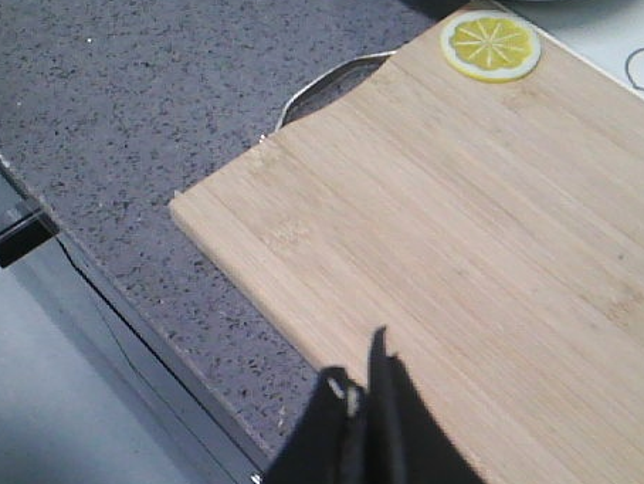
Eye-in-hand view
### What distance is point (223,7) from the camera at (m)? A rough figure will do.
0.44 m

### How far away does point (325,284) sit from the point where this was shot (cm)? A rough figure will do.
32 cm

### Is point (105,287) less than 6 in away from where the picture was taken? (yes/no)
No

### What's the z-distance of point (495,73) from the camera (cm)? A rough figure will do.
39 cm

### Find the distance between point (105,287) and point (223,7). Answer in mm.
199 mm

